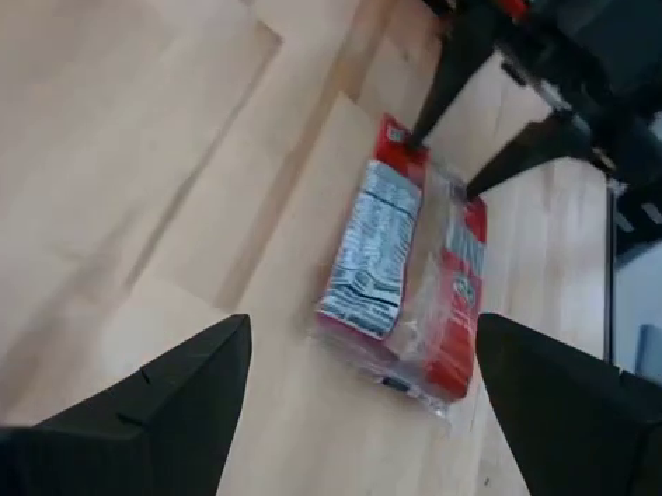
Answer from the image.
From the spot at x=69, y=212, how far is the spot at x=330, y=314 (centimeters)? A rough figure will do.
12cm.
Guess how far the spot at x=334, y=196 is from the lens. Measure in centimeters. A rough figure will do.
25cm.
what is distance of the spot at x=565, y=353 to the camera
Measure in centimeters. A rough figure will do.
8cm.
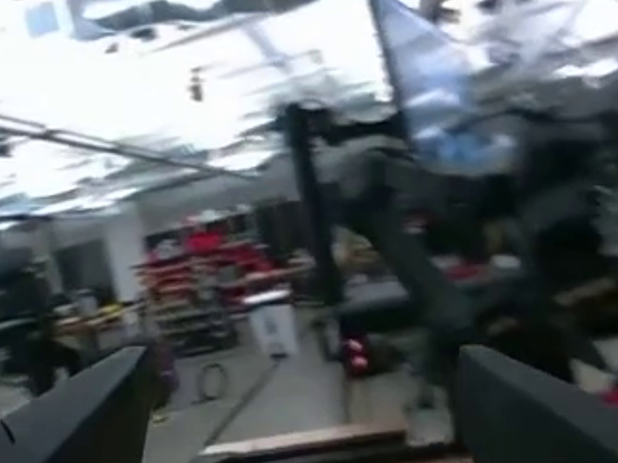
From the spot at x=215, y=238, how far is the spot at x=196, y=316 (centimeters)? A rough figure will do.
75cm.
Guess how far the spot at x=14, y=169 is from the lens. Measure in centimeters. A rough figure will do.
547cm.
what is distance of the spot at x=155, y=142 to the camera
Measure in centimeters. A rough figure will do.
578cm.
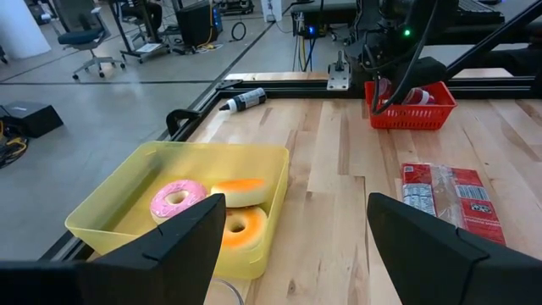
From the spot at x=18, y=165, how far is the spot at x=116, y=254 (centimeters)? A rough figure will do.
309cm.
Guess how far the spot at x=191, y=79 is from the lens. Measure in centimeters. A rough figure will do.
351cm.
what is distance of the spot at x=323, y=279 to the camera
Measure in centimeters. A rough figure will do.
31cm.
